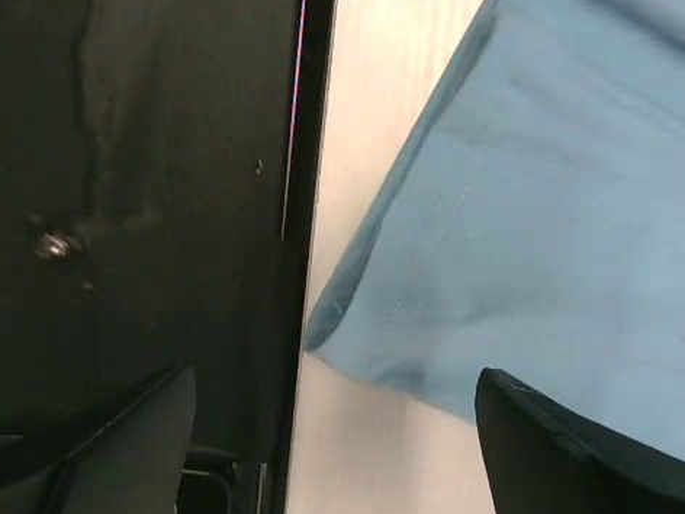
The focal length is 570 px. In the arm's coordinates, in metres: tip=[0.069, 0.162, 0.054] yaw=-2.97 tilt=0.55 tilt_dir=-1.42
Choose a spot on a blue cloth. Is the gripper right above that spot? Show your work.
Blue cloth: at (588, 224)
Going straight down, the gripper lands at: (334, 311)
Offset right in the picture ≈ 0.087 m
Offset up in the picture ≈ 0.032 m
Picture right, in the arm's axes = (cos(yaw), sin(yaw)) = (cos(-2.97), sin(-2.97)) = (-0.985, -0.171)
Picture up, in the arm's axes = (-sin(yaw), cos(yaw)) = (0.171, -0.985)
Move = offset right × picture right + offset up × picture up = 0.087 × (-0.985, -0.171) + 0.032 × (0.171, -0.985) = (-0.080, -0.046) m
New position = tip + move = (0.069, 0.162) + (-0.080, -0.046) = (-0.011, 0.116) m
Distance to move = √((-0.080)² + (-0.046)²) = 0.092 m
Lined up (within 0.02 m)? 0.092 ≥ 0.02, so no
